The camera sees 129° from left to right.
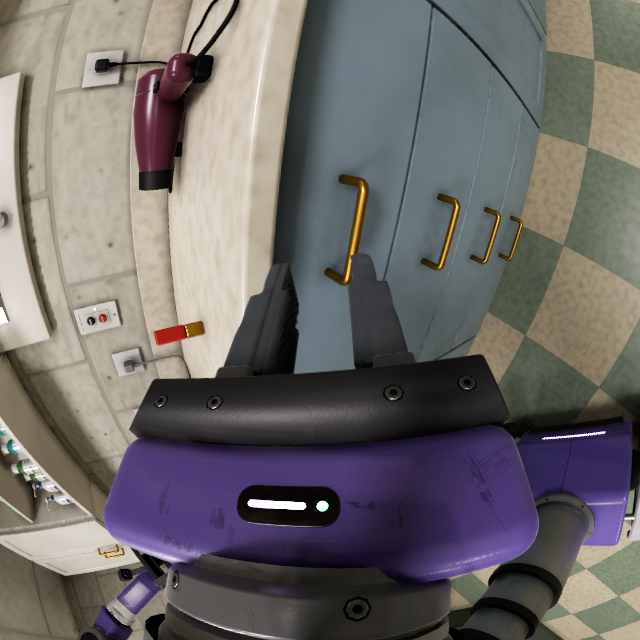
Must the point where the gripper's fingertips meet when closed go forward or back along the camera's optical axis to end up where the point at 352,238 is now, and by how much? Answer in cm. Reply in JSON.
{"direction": "forward", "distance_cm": 10.2}

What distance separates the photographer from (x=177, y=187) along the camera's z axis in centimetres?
41.8

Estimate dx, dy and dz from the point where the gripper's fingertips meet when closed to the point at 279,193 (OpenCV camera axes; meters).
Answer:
(-0.036, -0.087, 0.073)

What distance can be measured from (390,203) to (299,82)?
173mm

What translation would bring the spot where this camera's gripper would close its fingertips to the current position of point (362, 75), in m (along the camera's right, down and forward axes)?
(0.039, -0.211, 0.045)

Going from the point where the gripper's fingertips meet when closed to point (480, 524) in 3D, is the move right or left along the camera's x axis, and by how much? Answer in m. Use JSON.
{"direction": "right", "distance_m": 0.025}

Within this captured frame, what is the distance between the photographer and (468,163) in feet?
1.16

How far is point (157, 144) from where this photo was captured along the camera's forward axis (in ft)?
1.02

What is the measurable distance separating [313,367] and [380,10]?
0.44 meters

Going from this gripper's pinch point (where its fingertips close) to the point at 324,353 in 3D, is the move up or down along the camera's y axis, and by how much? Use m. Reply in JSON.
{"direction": "down", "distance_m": 0.065}

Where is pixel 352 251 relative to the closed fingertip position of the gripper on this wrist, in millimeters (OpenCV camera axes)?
(29, -43, 108)

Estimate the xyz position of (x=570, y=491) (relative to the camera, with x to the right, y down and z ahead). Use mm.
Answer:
(543, 372, 362)

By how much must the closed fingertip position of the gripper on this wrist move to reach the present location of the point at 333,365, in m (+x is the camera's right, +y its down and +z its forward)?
(0.017, 0.086, 0.247)

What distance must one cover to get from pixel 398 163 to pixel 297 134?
0.13 metres

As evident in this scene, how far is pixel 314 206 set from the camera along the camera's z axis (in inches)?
9.90

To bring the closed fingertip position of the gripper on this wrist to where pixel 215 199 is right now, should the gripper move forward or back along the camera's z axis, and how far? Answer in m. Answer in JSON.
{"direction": "forward", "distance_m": 0.085}

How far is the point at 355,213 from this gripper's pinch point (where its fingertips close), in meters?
0.12

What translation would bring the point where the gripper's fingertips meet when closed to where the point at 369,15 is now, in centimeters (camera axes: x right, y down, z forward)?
(4.6, -27.4, 0.5)

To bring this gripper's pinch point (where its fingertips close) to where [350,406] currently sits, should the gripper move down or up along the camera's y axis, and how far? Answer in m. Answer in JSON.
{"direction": "down", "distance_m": 0.040}

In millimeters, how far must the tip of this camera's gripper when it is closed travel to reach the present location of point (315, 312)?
172
